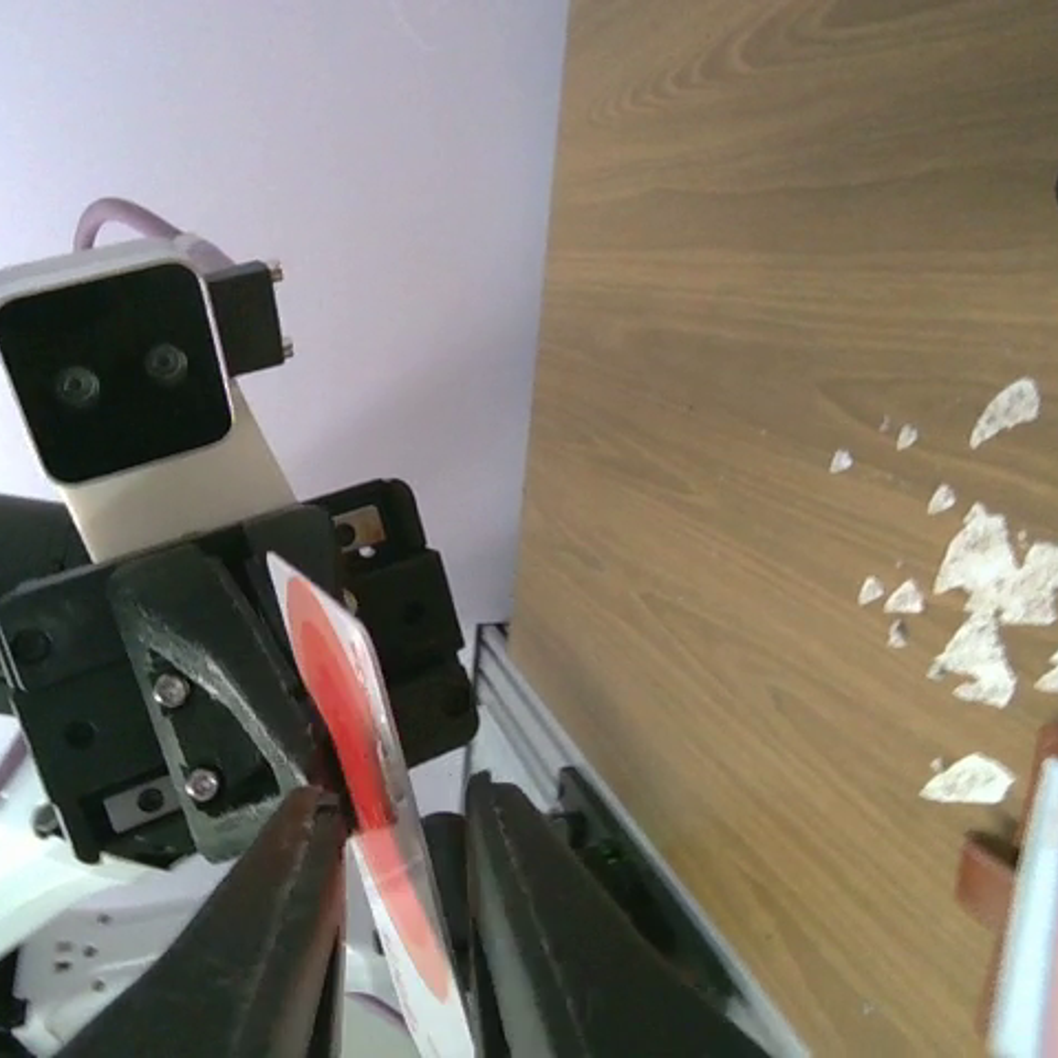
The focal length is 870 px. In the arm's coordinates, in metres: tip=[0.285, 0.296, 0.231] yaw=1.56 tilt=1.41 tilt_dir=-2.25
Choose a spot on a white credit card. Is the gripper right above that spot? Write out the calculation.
White credit card: at (333, 649)
Spot straight below the gripper: (406, 828)
Offset right in the picture ≈ -0.019 m
Offset up in the picture ≈ 0.022 m
Picture right, in the arm's axes = (cos(yaw), sin(yaw)) = (cos(1.56), sin(1.56)) = (0.011, 1.000)
Picture up, in the arm's axes = (-sin(yaw), cos(yaw)) = (-1.000, 0.011)
Move = offset right × picture right + offset up × picture up = -0.019 × (0.011, 1.000) + 0.022 × (-1.000, 0.011) = (-0.022, -0.019) m
Goal = tip + move = (0.285, 0.296) + (-0.022, -0.019) = (0.263, 0.277) m
Length of the move = √((-0.022)² + (-0.019)²) = 0.029 m
Lined up (within 0.02 m)? 0.029 ≥ 0.02, so no
